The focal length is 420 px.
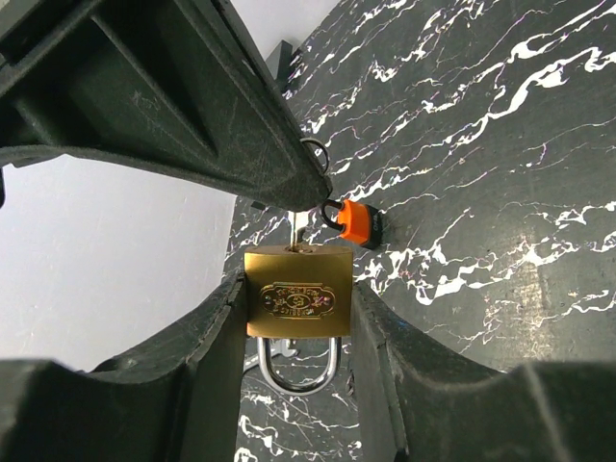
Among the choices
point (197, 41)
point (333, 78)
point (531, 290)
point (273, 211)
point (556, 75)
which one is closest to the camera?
point (197, 41)

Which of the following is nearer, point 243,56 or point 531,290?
point 243,56

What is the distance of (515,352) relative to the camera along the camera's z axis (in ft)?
0.920

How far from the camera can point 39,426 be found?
0.034 m

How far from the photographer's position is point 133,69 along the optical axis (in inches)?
4.45

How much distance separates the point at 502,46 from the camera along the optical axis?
0.369 meters

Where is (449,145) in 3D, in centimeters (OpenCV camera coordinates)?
(13.3, -8.0, 39.0)

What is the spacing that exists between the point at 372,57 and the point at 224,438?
55.2 cm

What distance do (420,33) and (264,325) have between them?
45.3 centimetres

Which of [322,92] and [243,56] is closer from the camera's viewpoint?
[243,56]

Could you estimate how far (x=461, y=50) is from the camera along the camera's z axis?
413mm

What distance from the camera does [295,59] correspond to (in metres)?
0.802

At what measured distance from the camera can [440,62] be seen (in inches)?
17.17

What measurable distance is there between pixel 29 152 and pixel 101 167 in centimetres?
66.4

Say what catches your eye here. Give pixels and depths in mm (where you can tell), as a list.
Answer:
- small brass padlock (297,289): 138 mm
- small ring (318,149)
- shackle (295,371): 494 mm

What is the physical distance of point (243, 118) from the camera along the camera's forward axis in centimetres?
11.9

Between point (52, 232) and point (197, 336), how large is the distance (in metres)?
0.679

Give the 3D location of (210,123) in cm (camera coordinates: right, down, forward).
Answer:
(-2.8, -3.1, 12.0)
